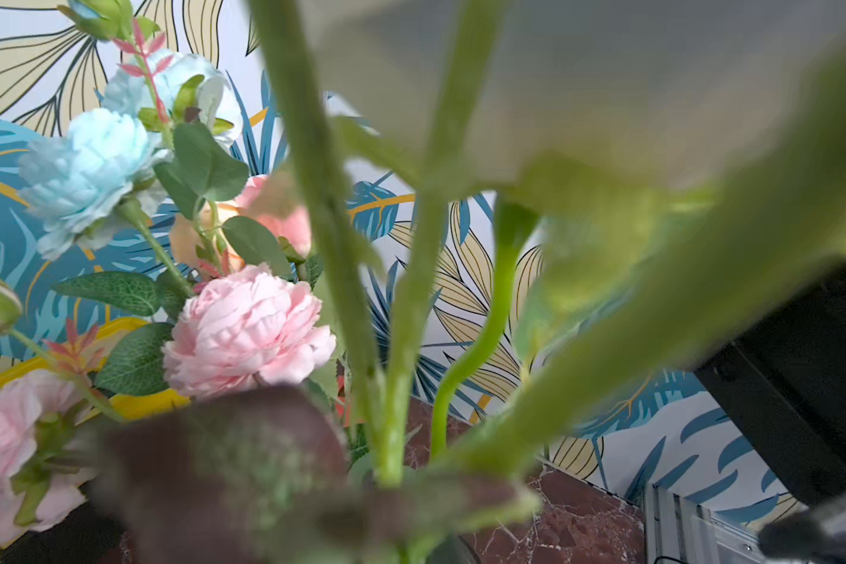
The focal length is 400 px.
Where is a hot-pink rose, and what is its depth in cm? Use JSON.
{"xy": [251, 338], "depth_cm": 17.5}
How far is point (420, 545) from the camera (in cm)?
6.9
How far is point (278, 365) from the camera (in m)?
0.182
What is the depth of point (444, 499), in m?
0.075
